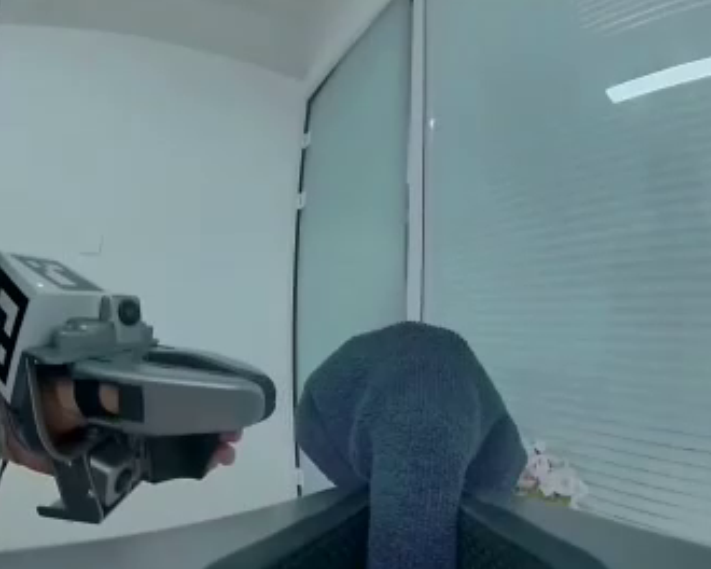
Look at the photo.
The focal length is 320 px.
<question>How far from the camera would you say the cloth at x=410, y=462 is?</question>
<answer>8.1 centimetres</answer>
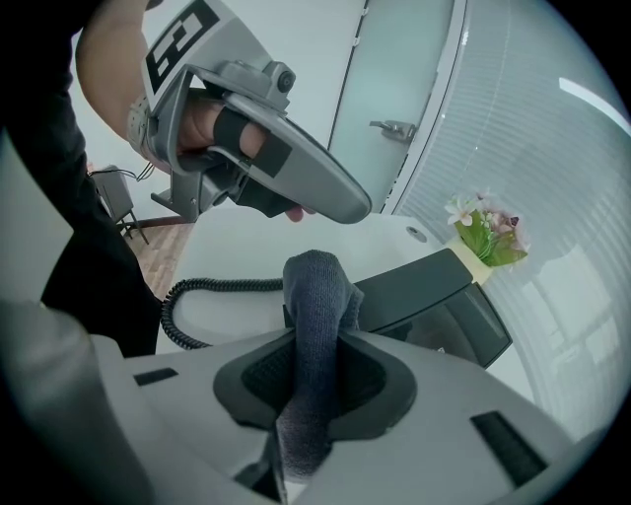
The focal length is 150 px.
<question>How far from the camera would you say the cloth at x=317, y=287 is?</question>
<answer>9.8 centimetres</answer>
